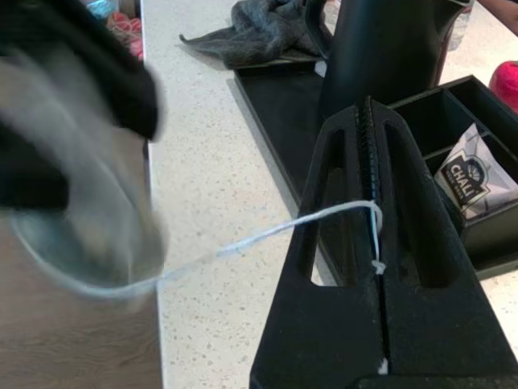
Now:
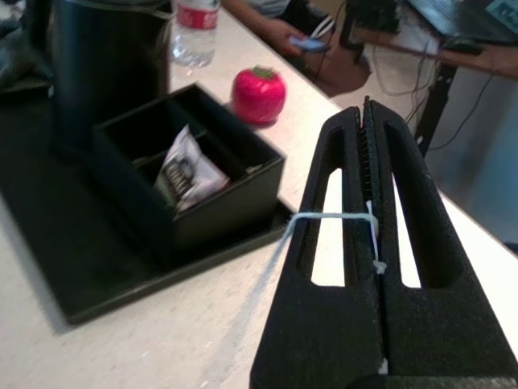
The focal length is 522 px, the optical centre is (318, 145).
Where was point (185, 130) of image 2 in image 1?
[473, 130]
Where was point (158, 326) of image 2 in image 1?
hidden
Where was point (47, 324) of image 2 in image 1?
hidden
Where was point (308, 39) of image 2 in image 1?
out of view
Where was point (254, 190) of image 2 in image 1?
out of view
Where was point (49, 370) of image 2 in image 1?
hidden
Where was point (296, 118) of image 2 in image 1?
out of view
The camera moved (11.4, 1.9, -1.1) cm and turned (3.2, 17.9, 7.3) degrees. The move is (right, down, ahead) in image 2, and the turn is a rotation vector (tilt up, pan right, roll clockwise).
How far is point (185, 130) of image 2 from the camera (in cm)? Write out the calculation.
In image 1: (473, 130)
Lens distortion: small
Corrected for the turn = (473, 130) rotated by (-3.2, -17.9, -7.3) degrees = (305, 151)
Shift in x = 305 − 185 = 120 px
Pixels from centre = 305 − 318 = -13 px
Depth = (focal length × move right − pixels from centre × move ahead) / shift = (522 × 11.4 − (-13) × (-1.1)) / 120 = (5950.8 − 14.3) / 120 = 5936.5 / 120 = 49.5 cm
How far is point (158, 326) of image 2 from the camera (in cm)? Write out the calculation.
In image 1: hidden, so can't triangulate
Depth ≈ 42.2 cm
